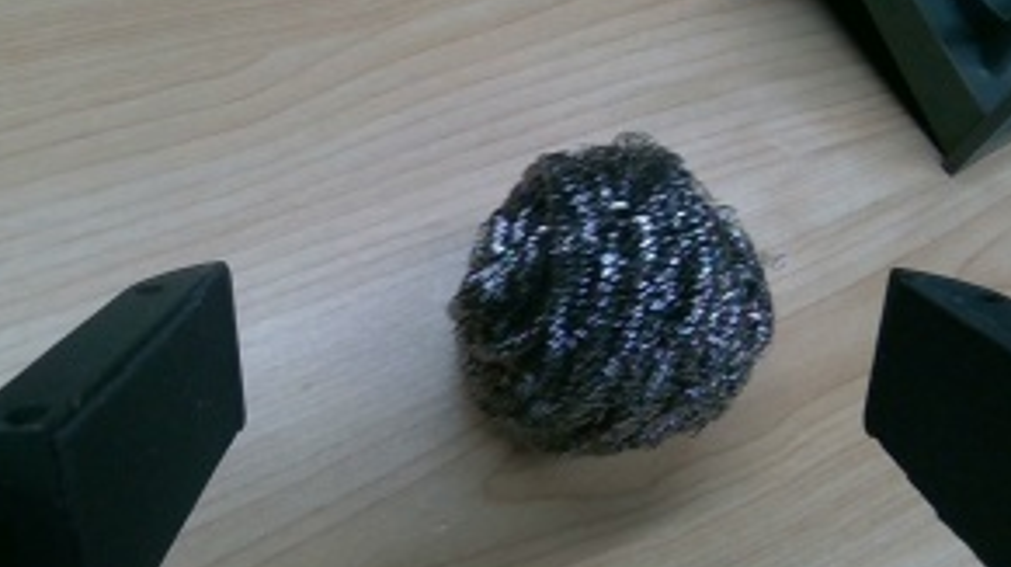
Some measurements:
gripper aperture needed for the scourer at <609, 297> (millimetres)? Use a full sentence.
The span of the scourer at <609, 297> from edge to edge is 56 millimetres.
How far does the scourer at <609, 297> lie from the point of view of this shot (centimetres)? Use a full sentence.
Along the camera's viewing axis, the scourer at <609, 297> is 12.3 centimetres out.
